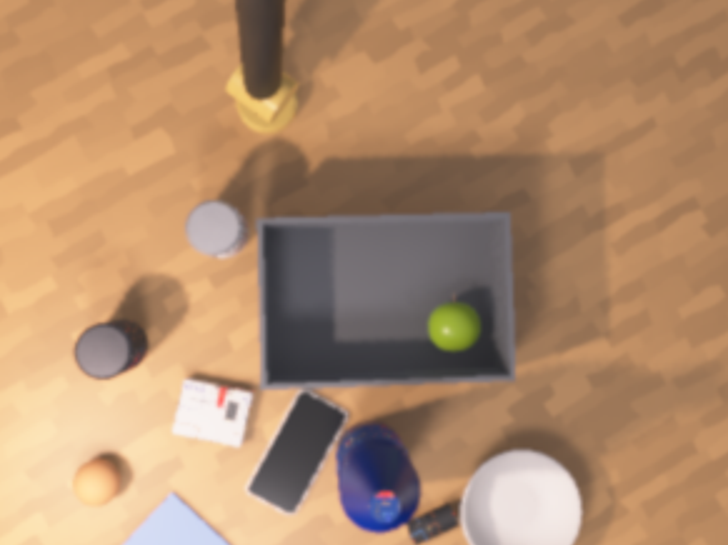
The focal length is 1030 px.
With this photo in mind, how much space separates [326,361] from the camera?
1.333 metres

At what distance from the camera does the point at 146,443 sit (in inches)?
52.19

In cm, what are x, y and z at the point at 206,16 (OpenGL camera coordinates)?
(-20.3, 33.1, -133.3)

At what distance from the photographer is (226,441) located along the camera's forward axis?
4.275 ft

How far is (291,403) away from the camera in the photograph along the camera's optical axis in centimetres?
132.7

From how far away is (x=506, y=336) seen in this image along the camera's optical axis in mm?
1241

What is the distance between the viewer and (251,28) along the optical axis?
92.6 cm

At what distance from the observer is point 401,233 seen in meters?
1.338

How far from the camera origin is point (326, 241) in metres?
1.334

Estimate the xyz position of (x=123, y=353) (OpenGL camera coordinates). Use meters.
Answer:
(-0.275, -0.093, -1.204)

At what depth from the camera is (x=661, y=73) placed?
1357 millimetres

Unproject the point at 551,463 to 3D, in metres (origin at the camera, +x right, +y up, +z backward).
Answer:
(0.237, -0.241, -1.307)
